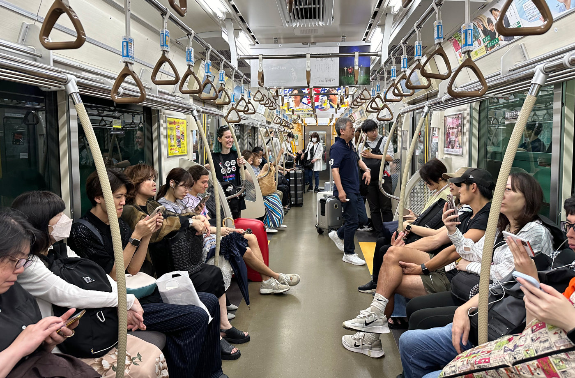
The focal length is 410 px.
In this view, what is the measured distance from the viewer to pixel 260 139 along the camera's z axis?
38.3 ft

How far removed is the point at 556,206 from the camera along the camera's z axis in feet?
8.61

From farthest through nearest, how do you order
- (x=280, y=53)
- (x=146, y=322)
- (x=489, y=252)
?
(x=280, y=53) → (x=146, y=322) → (x=489, y=252)

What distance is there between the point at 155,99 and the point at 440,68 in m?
3.58

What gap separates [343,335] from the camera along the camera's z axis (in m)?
3.24

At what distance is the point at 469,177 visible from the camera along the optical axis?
2.72 meters

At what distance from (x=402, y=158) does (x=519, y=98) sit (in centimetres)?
286

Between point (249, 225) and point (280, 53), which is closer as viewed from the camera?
point (249, 225)

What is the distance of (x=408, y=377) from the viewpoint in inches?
83.4

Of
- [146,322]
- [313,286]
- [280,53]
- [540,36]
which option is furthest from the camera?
[280,53]

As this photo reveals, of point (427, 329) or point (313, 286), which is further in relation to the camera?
point (313, 286)

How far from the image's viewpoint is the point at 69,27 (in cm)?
292

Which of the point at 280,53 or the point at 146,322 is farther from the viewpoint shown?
the point at 280,53

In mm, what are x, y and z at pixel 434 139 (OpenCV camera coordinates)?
(1979, -662, 5508)

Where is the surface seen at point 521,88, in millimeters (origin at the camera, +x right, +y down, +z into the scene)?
(1336, -575, 2330)

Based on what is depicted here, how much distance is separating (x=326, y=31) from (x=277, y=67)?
100cm

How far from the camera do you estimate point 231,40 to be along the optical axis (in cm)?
529

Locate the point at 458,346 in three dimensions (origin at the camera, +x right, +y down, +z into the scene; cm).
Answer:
(80, 73, 190)

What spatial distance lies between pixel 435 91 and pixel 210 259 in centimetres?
363

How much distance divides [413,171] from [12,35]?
5.27 meters

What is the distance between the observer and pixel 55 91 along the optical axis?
2787mm

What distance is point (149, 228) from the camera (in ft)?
7.86

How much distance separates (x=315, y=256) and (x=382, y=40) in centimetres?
305
